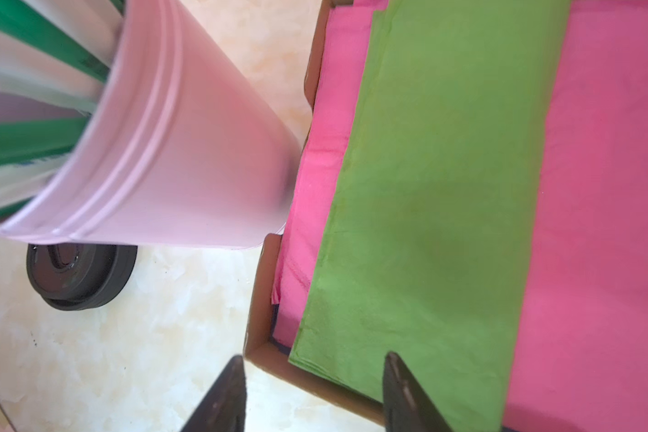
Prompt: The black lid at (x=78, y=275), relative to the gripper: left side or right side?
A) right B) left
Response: B) left

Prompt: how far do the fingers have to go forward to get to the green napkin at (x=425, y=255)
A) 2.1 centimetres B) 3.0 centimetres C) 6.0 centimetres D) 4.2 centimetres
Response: C) 6.0 centimetres

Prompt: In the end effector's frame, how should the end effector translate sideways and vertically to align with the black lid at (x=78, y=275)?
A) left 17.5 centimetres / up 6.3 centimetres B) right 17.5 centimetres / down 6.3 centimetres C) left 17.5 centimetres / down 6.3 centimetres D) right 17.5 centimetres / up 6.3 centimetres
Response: C) left 17.5 centimetres / down 6.3 centimetres

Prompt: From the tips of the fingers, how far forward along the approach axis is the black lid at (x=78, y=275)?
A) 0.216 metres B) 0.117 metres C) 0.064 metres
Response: B) 0.117 metres

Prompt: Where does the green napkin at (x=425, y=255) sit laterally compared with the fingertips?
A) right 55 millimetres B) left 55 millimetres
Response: A) right 55 millimetres

